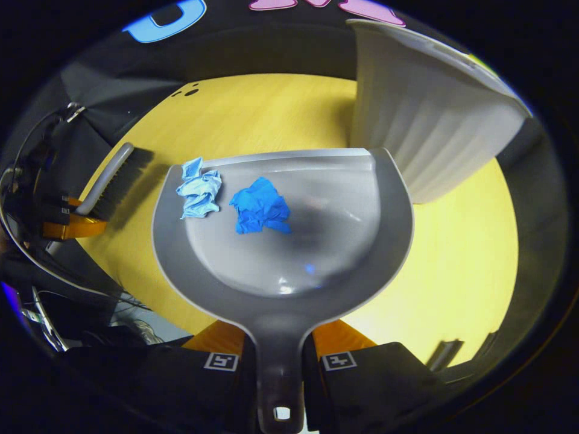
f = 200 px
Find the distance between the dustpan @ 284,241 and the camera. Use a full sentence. In this image, the depth of the dustpan @ 284,241 is roughly 6.1 inches.
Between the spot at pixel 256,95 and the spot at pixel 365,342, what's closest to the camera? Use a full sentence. The spot at pixel 256,95 and the spot at pixel 365,342 differ in depth, and the closer of them is the spot at pixel 365,342.
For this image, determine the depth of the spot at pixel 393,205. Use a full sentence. The spot at pixel 393,205 lies at roughly 5.6 inches from the camera.
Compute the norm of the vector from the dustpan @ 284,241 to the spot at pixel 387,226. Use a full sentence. As the crow flies, the dustpan @ 284,241 to the spot at pixel 387,226 is 3.3 inches.
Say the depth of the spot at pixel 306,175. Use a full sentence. From the lens, the spot at pixel 306,175 is about 6.8 inches away.
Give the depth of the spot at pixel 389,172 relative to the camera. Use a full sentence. Measured from the camera, the spot at pixel 389,172 is 5.9 inches away.
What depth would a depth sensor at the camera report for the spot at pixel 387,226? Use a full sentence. The spot at pixel 387,226 has a depth from the camera of 5.6 inches.
